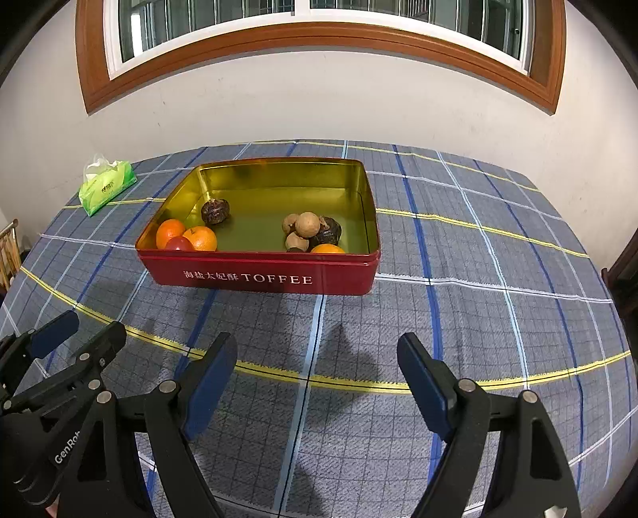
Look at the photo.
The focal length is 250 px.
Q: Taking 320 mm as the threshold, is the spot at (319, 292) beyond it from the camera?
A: No.
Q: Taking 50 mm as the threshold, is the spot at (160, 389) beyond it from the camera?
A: Yes.
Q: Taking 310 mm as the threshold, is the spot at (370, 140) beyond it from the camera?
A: Yes.
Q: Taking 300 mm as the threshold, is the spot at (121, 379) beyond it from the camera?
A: No.
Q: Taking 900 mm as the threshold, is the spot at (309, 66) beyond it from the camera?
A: No.
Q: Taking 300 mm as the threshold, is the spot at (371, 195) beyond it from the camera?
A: No.
